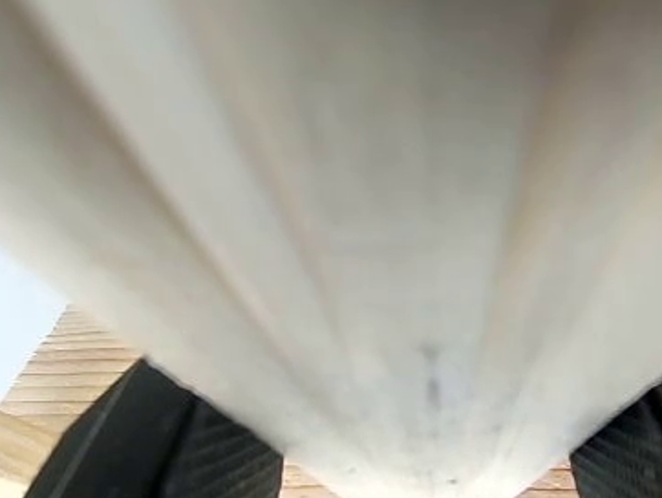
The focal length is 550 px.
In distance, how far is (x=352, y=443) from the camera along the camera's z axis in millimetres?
71

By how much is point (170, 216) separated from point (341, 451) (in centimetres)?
4.2

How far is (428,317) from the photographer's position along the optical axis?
5.1 centimetres

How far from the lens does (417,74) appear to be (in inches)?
1.38

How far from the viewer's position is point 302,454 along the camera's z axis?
0.077m

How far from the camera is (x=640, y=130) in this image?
0.120 ft

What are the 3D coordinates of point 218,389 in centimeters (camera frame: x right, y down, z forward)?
(-1.3, 1.6, 6.6)

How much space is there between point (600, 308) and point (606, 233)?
1.0 cm

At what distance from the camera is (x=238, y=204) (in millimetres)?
44

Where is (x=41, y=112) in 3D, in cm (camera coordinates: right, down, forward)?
(-2.0, -1.0, 4.1)

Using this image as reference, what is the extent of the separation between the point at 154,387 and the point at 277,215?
0.033m

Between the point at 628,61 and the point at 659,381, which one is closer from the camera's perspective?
the point at 628,61

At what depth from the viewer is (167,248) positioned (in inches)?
1.94

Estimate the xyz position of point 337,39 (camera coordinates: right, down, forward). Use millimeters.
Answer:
(0, -13, 34)

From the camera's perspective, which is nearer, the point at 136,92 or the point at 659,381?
the point at 136,92

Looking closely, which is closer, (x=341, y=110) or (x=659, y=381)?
(x=341, y=110)

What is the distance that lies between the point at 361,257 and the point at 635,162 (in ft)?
0.074

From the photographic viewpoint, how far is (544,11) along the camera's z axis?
0.032 m

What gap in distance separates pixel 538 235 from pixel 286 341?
27 mm

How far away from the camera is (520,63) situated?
0.034 meters
